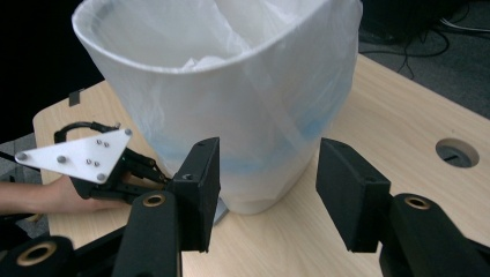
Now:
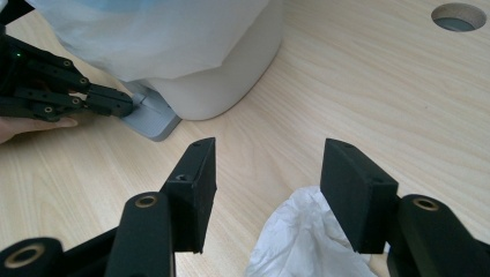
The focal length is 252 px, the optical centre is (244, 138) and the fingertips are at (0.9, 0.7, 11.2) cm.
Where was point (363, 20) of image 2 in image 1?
[380, 140]
